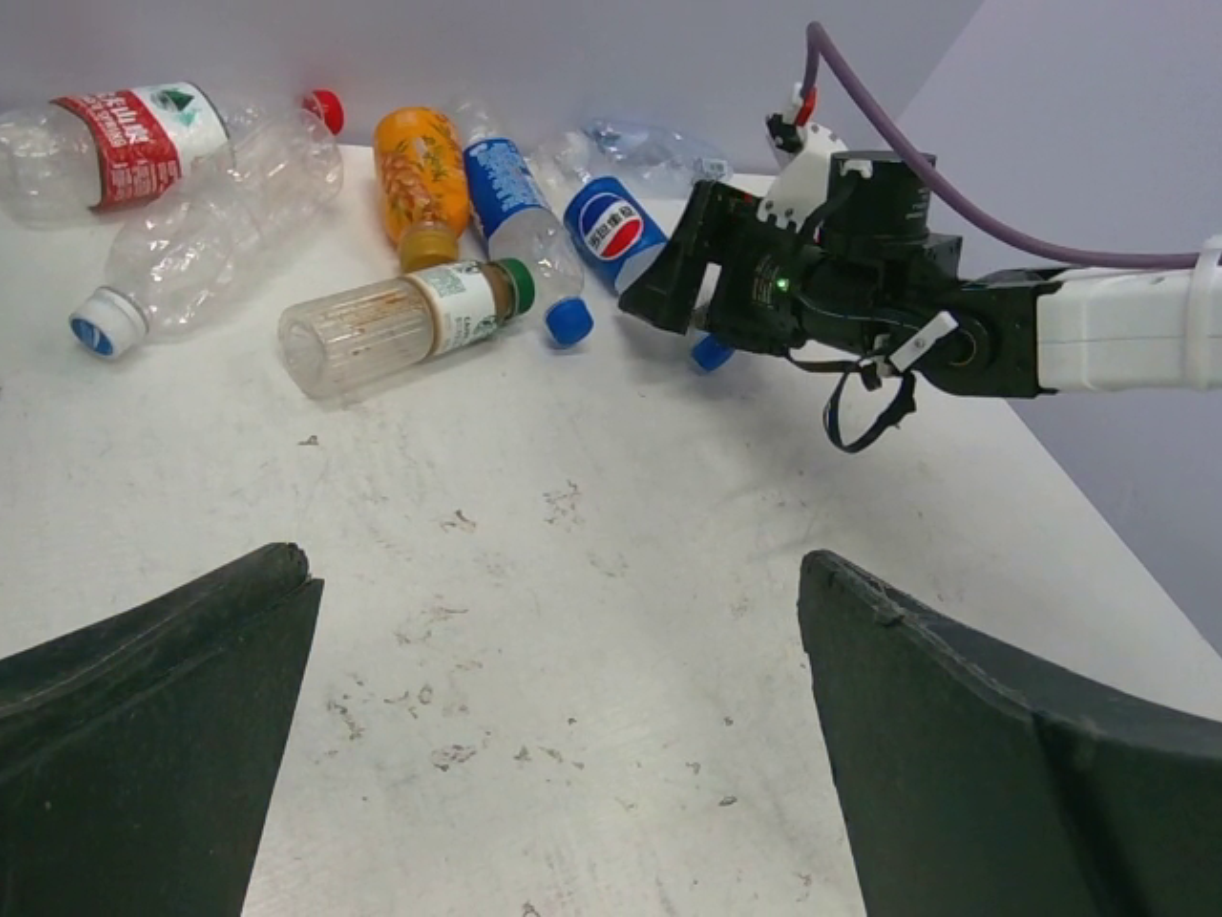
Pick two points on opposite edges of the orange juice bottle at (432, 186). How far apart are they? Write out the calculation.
Physical size ~ 5.7 cm
Endpoints: (382, 194), (465, 181)
Size in the image = sqrt((465 - 382)**2 + (194 - 181)**2) = 84 px
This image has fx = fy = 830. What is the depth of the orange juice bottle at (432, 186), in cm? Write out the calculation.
Distance = focal length * physical size / size in the image = 830 * 5.7 / 84 = 56.3 cm
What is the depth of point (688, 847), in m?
0.406
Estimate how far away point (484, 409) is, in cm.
53.0
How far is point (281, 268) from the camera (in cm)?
53.8
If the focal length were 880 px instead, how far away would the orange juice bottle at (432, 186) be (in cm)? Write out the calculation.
Distance = focal length * physical size / size in the image = 880 * 5.7 / 84 = 59.7 cm
